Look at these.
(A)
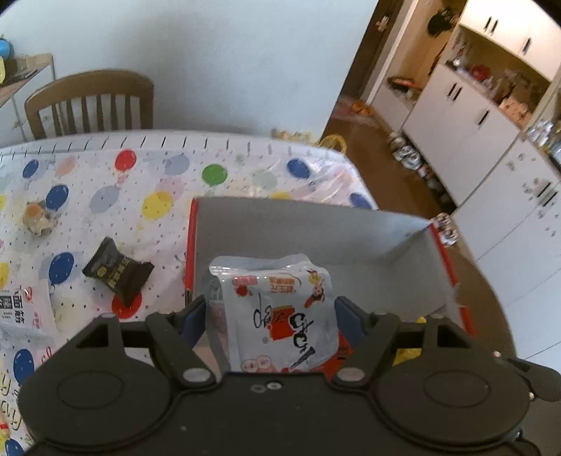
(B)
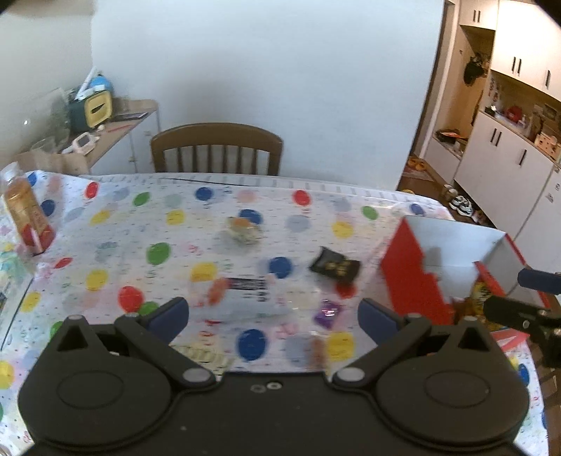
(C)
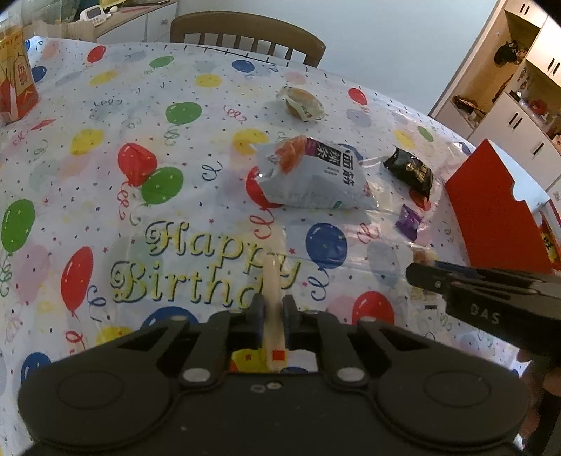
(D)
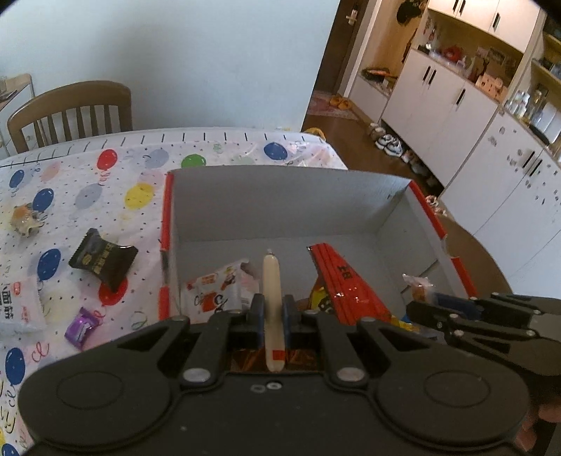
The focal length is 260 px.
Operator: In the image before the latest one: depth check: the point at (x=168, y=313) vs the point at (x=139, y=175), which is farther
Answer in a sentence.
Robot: Depth comparison of the point at (x=168, y=313) and the point at (x=139, y=175): the farther is the point at (x=139, y=175).
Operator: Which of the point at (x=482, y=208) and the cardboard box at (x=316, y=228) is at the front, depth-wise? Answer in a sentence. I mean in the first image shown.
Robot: Comparing the point at (x=482, y=208) with the cardboard box at (x=316, y=228), the nearer to the camera is the cardboard box at (x=316, y=228).
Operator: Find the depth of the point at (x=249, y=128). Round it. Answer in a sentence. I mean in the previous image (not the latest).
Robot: From the lens, the point at (x=249, y=128) is about 28 cm away.
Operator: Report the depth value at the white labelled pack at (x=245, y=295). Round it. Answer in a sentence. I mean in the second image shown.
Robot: The white labelled pack at (x=245, y=295) appears at a camera distance of 33 cm.
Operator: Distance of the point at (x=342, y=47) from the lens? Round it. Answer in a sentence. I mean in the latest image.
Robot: Looking through the camera, the point at (x=342, y=47) is about 219 cm away.
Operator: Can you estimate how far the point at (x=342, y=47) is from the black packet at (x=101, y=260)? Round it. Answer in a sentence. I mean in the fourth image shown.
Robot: Measured in 3D, the distance from the black packet at (x=101, y=260) to the point at (x=342, y=47) is 300 cm.
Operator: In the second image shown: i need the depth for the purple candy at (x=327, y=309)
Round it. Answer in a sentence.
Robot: Looking through the camera, the purple candy at (x=327, y=309) is about 36 cm away.
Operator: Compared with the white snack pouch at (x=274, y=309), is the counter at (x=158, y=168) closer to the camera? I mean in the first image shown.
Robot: No.
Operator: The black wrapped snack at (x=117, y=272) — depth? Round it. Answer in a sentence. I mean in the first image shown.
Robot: The camera sees the black wrapped snack at (x=117, y=272) at a depth of 24 cm.
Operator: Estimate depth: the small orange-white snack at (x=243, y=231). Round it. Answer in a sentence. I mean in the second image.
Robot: The photo places the small orange-white snack at (x=243, y=231) at a depth of 43 cm.
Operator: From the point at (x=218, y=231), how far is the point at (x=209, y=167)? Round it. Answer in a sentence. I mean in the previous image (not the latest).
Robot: As the crow flies, the point at (x=218, y=231) to the point at (x=209, y=167) is 7 cm.
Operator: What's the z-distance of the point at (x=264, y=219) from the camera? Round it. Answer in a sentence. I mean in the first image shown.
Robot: The camera is separated from the point at (x=264, y=219) by 26 cm.
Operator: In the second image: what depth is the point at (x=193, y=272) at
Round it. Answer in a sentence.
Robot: The point at (x=193, y=272) has a depth from the camera of 39 cm.
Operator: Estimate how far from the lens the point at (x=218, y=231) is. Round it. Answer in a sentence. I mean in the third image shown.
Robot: The camera sees the point at (x=218, y=231) at a depth of 20 cm.
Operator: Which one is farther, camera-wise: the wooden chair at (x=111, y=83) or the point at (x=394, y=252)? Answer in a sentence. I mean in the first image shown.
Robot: Between the wooden chair at (x=111, y=83) and the point at (x=394, y=252), the more distant from the lens is the wooden chair at (x=111, y=83).
